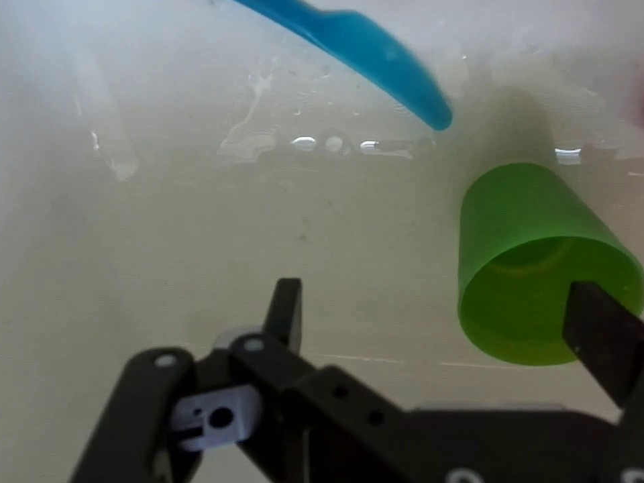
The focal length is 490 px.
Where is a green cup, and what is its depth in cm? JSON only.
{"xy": [529, 275], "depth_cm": 26.5}
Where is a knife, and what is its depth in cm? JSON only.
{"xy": [376, 61], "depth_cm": 23.4}
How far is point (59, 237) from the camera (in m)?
0.276
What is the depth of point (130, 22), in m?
0.237
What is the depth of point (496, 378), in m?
0.359
